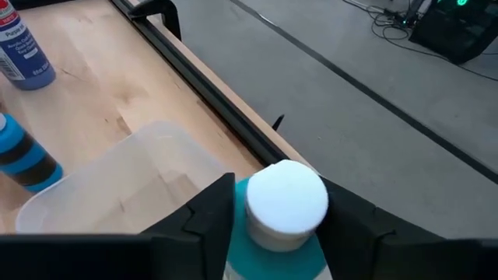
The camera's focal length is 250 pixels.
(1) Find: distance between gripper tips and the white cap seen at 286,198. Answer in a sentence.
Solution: The distance separating the white cap seen at 286,198 from the fingertips is 1.0 inches.
